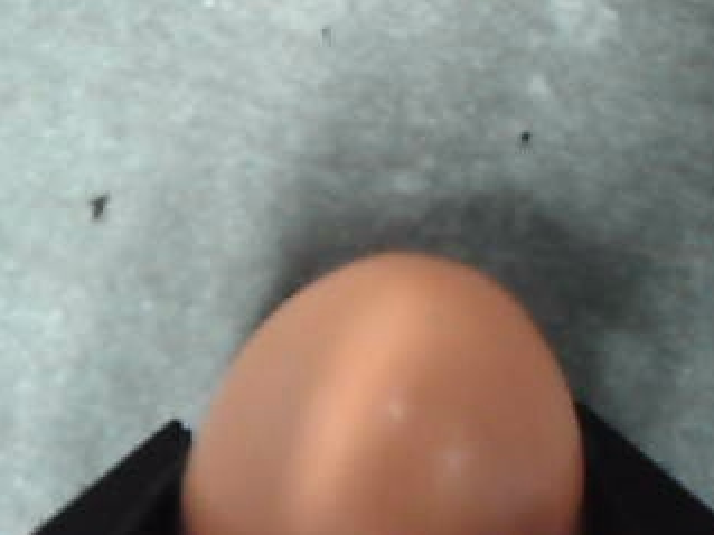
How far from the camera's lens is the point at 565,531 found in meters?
0.095

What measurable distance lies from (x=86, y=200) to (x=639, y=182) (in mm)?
72

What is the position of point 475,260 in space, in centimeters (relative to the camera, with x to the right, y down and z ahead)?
(1.5, -0.1, 12.7)

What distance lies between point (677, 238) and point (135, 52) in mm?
74

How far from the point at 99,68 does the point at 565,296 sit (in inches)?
2.67

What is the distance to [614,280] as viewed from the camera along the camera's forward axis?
0.409 ft

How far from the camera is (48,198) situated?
0.135 meters

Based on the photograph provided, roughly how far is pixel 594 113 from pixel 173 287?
59 mm

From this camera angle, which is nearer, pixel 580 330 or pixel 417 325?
pixel 417 325

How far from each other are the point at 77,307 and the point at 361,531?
0.064m

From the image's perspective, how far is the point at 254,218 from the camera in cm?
13.1

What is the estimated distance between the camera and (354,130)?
129 mm

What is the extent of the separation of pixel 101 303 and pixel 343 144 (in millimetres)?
38

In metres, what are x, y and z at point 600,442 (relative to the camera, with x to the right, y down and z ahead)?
(0.027, 0.019, 0.111)

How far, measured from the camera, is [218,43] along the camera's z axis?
131 mm

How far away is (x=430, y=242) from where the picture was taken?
0.128 meters

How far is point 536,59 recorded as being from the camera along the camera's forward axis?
0.125 m

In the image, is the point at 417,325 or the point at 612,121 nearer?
the point at 417,325

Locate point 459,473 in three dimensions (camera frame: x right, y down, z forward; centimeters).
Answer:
(0.9, 1.8, 8.9)

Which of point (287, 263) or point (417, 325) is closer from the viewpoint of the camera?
point (417, 325)

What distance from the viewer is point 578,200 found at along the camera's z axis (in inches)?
4.91
